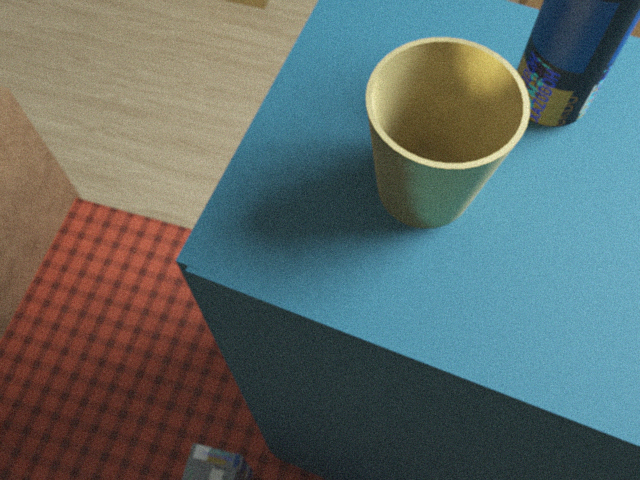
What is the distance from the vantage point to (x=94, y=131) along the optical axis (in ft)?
8.218

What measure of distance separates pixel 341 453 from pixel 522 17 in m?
0.529

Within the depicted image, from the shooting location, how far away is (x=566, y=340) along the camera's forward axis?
38.2 cm

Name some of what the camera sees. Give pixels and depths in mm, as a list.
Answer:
- cup [441,124]: 414 mm

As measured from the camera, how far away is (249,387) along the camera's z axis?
653mm

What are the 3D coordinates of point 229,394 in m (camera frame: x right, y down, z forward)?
(-0.158, 0.270, 1.160)

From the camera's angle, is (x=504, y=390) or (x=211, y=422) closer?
(x=504, y=390)

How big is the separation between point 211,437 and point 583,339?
2.836 feet

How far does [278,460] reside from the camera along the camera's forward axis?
111.1cm

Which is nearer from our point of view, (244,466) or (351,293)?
(351,293)

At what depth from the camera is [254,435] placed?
1129 millimetres

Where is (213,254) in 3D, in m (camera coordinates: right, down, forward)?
(-0.065, 0.009, 0.407)

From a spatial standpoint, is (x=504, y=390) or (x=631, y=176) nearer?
(x=504, y=390)

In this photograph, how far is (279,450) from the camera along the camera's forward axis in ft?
3.299

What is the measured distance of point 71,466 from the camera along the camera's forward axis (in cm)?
110.9

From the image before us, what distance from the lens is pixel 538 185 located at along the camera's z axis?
42.7 centimetres

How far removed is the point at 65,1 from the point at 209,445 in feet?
7.626

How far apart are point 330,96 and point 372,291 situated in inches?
5.76
